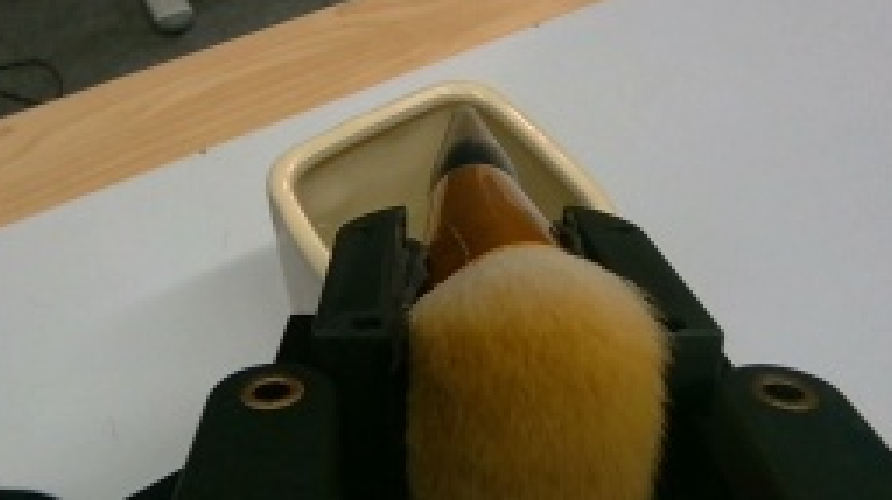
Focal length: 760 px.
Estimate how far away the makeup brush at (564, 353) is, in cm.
7.5
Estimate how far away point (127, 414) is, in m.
0.285
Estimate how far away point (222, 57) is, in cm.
43.7
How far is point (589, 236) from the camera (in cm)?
10.0
